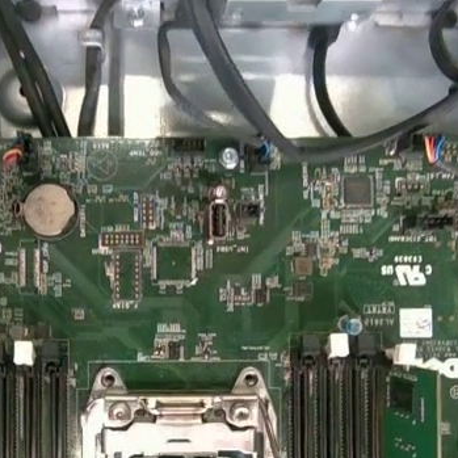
* **the coin battery width (mm):** 20
* **3D dist the coin battery at (51, 209) to the cover at (173, 412) (mm):** 91
* **the coin battery camera range (mm):** 201
* **depth to the cover (mm):** 198
